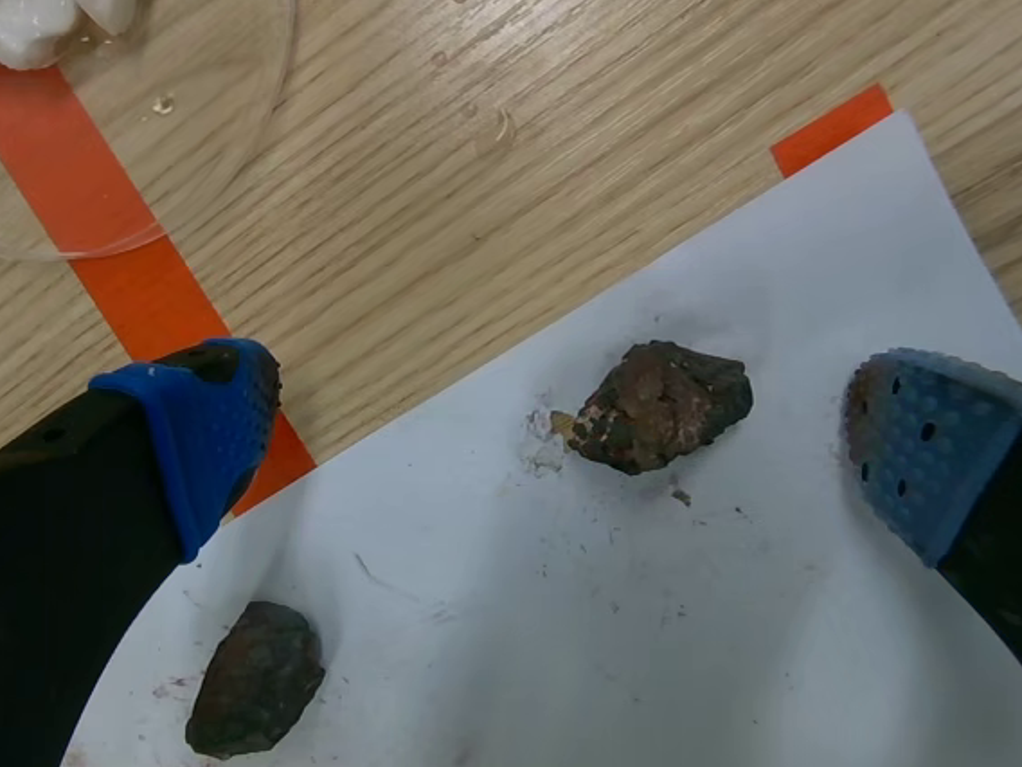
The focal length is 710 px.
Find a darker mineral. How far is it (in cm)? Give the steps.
Location: (263, 677)
Endpoints: (211, 664), (303, 710)
Size in pixels = sqrt((303 - 211)**2 + (710 - 664)**2) = 103 px
True size ~ 1.9 cm
Depth = focal length * true size / size in pixels = 710 * 1.9 / 103 = 13.1 cm
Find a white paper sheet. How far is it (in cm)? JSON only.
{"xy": [531, 618], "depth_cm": 13.1}
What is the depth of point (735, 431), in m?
0.122
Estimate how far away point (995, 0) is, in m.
0.110
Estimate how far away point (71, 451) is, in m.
0.073
